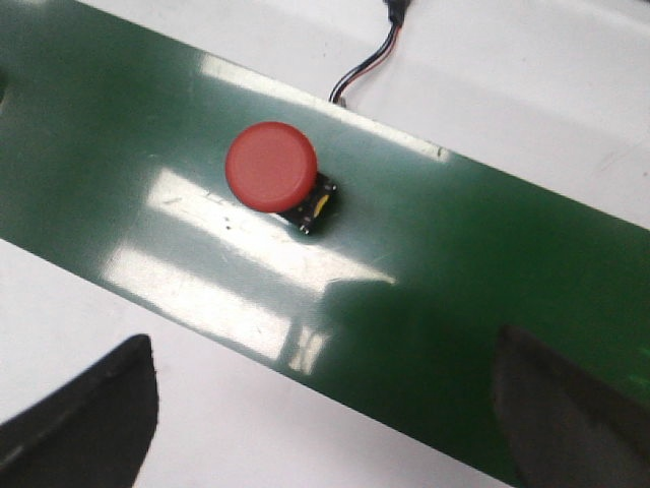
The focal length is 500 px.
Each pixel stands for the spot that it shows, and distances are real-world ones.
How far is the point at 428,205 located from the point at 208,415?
0.200m

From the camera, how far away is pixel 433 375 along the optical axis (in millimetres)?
256

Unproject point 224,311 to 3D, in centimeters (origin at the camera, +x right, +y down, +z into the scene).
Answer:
(-5.2, 4.3, 26.9)

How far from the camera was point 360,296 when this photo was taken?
0.864ft

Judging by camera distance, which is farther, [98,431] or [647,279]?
[647,279]

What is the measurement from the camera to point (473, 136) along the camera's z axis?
334 millimetres

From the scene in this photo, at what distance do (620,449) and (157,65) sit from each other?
0.940 ft

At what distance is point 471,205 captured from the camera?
0.863 feet

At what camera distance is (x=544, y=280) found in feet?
0.839

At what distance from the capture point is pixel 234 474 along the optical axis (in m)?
0.327

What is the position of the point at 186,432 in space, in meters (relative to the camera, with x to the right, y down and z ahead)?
(-0.090, 0.132, 0.333)

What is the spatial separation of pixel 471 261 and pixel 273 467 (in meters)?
0.186

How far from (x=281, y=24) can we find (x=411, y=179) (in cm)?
16.6

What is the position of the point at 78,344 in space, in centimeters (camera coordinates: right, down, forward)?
(-16.7, 7.7, 34.6)

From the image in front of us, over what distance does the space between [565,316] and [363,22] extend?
0.762ft

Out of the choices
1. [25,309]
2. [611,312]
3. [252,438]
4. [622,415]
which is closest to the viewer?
[622,415]

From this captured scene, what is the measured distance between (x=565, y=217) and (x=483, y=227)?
4.1 cm

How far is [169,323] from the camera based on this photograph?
0.342 meters

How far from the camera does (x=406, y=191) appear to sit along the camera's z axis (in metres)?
0.267

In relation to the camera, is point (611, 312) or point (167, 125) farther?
point (167, 125)

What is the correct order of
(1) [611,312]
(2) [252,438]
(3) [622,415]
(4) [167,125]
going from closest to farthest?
(3) [622,415] → (1) [611,312] → (4) [167,125] → (2) [252,438]

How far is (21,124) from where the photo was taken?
29.2cm

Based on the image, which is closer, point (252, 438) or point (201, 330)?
point (201, 330)
